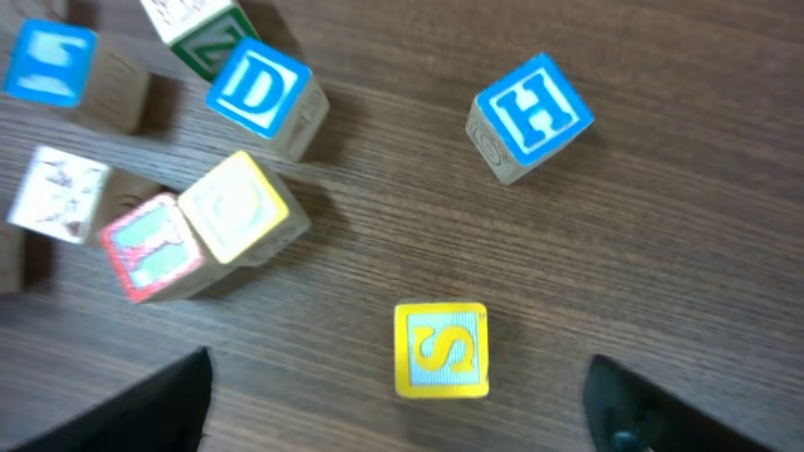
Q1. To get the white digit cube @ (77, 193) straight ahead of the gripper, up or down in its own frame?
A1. up

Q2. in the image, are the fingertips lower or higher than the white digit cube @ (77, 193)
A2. lower

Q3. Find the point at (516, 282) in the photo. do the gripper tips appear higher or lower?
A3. lower

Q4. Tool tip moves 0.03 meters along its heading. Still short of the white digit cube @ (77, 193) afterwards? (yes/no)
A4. yes

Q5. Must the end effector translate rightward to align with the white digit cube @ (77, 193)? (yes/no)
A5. no

